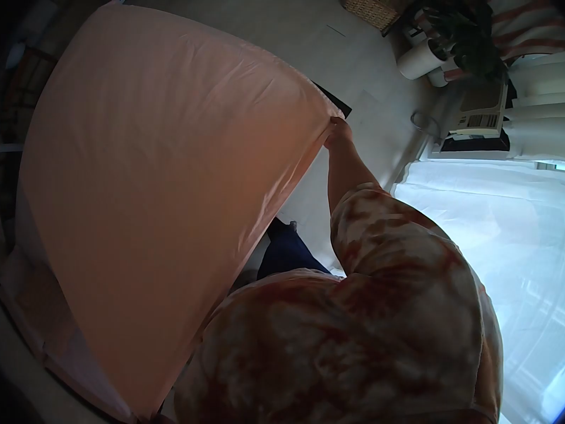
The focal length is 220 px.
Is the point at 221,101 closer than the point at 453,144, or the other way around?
the point at 221,101

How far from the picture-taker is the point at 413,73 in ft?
3.357

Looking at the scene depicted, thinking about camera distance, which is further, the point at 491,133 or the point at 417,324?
the point at 491,133

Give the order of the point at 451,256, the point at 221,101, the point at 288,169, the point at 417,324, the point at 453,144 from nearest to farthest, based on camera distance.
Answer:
the point at 417,324 < the point at 451,256 < the point at 288,169 < the point at 221,101 < the point at 453,144

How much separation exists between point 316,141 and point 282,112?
0.150 meters

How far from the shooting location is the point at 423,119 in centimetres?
115.6

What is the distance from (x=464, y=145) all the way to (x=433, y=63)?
57.5cm

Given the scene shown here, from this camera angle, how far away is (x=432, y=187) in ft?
2.817

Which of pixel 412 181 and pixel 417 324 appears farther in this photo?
pixel 412 181

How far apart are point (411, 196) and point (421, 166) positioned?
23.8 cm

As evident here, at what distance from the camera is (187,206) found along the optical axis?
509mm

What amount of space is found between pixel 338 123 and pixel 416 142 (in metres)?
0.999

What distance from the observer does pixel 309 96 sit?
0.592 metres

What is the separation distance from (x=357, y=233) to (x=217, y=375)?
0.751 feet

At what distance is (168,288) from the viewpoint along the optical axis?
421 mm

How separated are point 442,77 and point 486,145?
24.93 inches

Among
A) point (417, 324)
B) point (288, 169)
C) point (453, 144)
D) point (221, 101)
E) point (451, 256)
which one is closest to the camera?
point (417, 324)

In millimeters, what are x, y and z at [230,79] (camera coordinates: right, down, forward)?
(-168, -410, 569)

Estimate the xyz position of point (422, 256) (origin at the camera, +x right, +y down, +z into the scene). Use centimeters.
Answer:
(11.7, 3.7, 15.2)

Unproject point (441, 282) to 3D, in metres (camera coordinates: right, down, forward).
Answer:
(0.116, 0.052, 0.122)

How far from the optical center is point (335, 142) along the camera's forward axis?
0.491 metres

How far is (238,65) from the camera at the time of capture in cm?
56.8

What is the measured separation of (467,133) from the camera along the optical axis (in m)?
0.794
